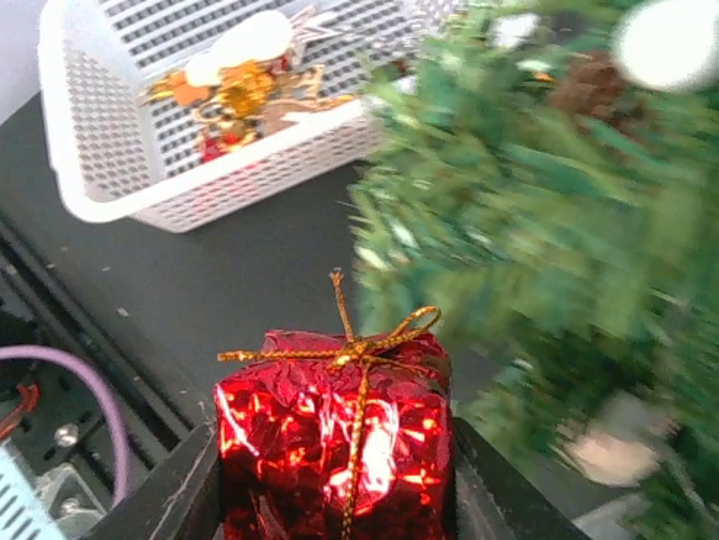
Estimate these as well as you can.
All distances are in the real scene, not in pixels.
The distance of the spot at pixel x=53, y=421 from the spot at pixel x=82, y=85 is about 26.5cm.
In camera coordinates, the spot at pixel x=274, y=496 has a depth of 8.2cm.
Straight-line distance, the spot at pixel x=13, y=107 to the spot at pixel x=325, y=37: 38.0cm.
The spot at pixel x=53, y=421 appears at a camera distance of 41.2cm.
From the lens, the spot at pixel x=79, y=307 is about 46.3cm away.
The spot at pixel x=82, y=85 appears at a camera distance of 44.3cm.
